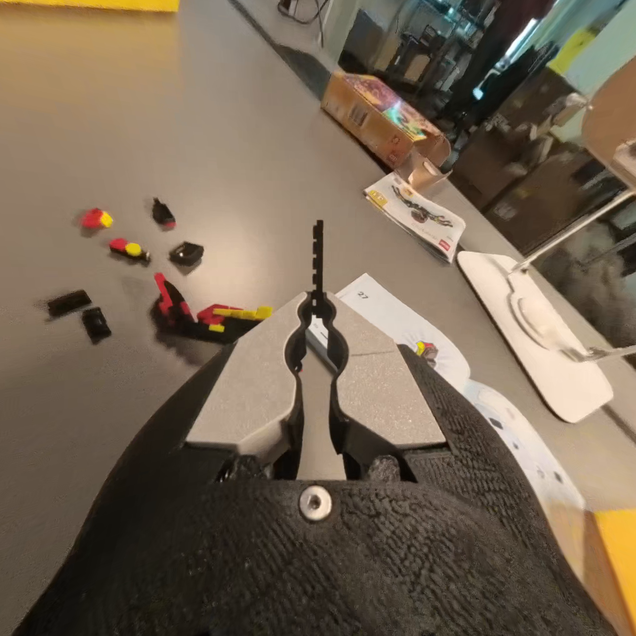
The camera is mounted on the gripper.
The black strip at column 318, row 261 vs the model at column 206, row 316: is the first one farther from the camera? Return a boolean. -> False
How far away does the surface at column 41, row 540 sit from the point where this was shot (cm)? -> 10.1 centimetres
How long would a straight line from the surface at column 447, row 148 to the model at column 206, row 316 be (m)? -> 0.507 metres
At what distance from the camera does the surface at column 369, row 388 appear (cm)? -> 7.9 centimetres
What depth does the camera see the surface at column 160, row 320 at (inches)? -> 6.3 inches
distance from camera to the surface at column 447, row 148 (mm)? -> 455 millimetres
